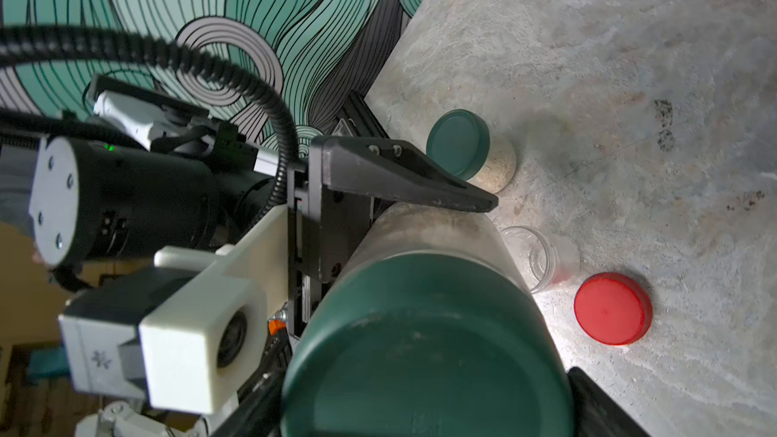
the green lid at column 427, row 392 observed depth = 0.07 meters.
